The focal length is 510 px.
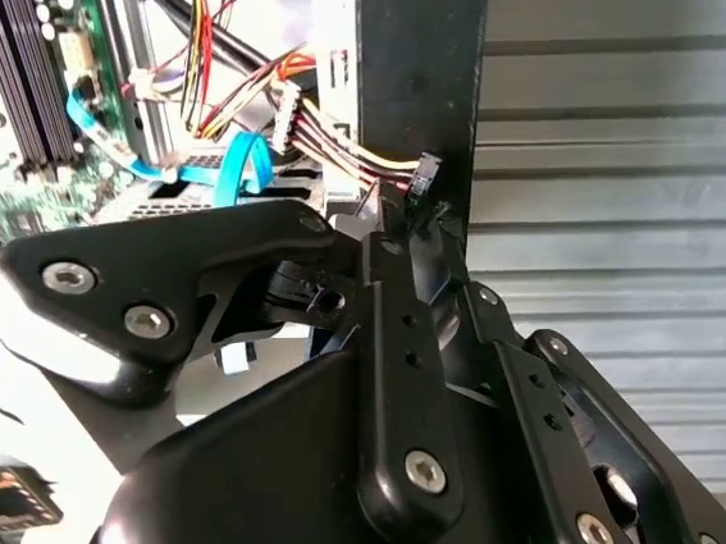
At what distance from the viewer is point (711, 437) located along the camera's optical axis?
18.66 inches

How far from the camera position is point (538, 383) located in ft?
0.321

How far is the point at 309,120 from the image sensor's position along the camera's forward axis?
0.161 meters

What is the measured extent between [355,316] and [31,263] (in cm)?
5.5

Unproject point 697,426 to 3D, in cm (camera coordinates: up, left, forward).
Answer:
(-14.4, -31.1, 46.7)

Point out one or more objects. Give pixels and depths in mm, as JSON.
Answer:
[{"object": "small black plug", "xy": [425, 176], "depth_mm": 158}]

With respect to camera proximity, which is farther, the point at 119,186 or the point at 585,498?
the point at 119,186

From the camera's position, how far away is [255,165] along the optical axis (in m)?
0.224

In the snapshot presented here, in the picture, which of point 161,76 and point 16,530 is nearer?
point 161,76

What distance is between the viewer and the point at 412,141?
0.525 feet

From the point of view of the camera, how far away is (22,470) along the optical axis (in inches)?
19.91

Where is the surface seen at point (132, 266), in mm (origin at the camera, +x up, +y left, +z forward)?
(1, 36, 79)

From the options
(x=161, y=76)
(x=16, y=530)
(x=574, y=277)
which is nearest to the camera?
(x=161, y=76)

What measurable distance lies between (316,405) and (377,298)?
27 millimetres

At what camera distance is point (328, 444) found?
7.1cm

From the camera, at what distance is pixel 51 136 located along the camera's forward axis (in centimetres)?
31.6

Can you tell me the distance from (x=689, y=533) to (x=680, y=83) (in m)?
0.324

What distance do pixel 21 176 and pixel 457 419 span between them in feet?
1.182
